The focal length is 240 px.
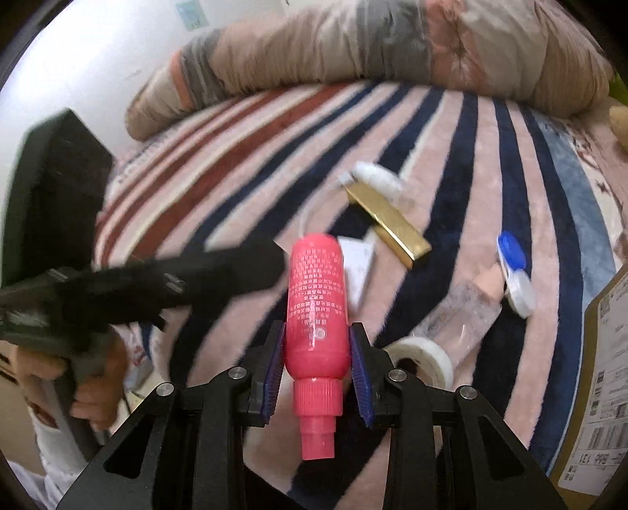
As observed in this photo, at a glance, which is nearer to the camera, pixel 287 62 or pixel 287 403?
pixel 287 403

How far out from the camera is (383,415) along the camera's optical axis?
6.3 cm

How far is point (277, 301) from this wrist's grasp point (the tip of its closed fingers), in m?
0.047

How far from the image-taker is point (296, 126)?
33.0 centimetres

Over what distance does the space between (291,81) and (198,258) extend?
2.059 ft

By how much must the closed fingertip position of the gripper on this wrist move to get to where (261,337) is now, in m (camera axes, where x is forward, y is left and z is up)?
(0.024, 0.035, -0.010)

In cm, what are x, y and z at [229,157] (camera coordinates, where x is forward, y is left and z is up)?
(31.7, 12.5, 16.4)

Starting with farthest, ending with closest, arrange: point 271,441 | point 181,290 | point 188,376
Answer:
point 188,376
point 271,441
point 181,290

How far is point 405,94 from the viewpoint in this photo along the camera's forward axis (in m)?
0.351

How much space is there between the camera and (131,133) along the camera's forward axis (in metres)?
0.606

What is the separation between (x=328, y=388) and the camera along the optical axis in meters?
0.088

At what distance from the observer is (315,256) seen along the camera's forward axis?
5.18 inches

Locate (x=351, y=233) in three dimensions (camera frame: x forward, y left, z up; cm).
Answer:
(18.6, -3.0, 2.6)

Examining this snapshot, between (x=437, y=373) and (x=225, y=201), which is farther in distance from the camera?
(x=225, y=201)

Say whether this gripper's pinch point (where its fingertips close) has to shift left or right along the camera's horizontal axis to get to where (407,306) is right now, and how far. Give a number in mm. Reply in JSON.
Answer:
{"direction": "right", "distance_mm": 58}

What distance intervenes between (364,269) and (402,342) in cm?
5.9

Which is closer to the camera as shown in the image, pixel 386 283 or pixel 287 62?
pixel 386 283

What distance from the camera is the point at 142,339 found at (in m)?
0.178

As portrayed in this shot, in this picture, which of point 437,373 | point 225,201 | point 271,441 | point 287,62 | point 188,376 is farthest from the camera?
point 287,62

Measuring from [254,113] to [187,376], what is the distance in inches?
19.16

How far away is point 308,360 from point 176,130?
78.2 centimetres

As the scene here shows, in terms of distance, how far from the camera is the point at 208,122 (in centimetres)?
48.6

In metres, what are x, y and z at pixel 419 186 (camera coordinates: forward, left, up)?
(0.197, -0.097, 0.074)

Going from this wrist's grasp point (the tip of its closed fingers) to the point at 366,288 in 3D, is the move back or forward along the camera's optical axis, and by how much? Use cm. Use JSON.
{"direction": "forward", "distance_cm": 2.7}

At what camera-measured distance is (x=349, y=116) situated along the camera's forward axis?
31.8 cm

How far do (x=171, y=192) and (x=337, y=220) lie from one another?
0.897ft
